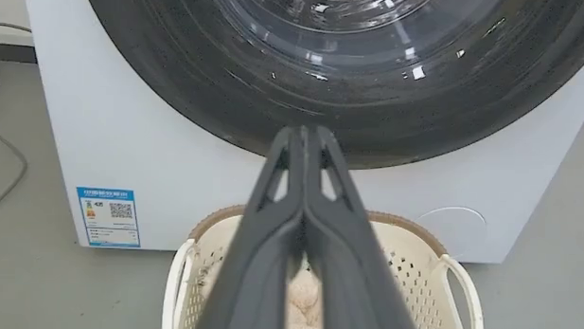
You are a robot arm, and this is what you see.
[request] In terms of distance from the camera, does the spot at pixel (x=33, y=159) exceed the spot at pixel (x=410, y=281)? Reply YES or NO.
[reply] YES
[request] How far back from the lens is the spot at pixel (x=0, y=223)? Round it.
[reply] 73cm
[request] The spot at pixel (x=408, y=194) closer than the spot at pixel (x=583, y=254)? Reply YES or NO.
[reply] YES
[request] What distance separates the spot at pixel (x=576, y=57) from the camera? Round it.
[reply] 43cm
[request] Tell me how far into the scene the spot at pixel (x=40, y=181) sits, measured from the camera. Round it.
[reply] 79cm
